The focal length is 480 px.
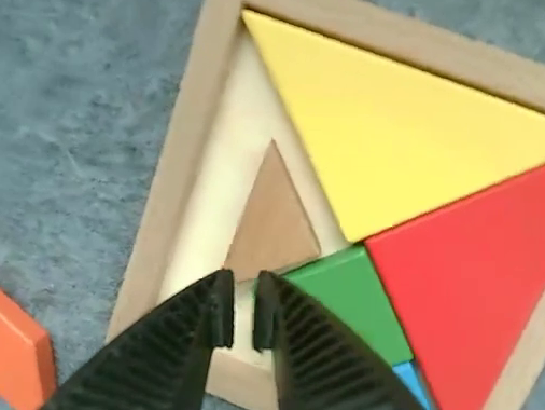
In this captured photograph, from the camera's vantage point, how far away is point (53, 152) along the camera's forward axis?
5.99 inches

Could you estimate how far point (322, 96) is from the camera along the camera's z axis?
12.8cm

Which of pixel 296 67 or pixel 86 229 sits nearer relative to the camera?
pixel 296 67

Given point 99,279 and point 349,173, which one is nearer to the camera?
point 349,173

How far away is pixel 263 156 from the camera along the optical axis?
0.141 metres

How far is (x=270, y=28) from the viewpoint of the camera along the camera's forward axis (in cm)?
12.6

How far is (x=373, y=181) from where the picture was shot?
0.131 metres

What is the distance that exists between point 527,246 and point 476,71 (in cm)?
4.8

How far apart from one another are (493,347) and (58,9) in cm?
15.8

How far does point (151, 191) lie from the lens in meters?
0.141

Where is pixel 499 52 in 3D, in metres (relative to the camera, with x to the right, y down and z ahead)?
(0.057, -0.038, 0.122)

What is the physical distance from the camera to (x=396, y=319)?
139 mm

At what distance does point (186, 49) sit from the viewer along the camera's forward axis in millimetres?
140

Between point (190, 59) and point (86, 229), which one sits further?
point (86, 229)

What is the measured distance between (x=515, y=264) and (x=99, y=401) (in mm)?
107

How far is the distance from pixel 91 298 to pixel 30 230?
0.030 meters

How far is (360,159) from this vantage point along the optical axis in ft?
0.427

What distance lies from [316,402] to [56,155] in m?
0.113

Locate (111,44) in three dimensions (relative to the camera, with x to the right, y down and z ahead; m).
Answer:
(-0.048, -0.048, 0.143)

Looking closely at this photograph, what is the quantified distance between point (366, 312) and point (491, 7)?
0.291ft

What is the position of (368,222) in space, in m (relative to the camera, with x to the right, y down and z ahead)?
(0.026, 0.005, 0.133)
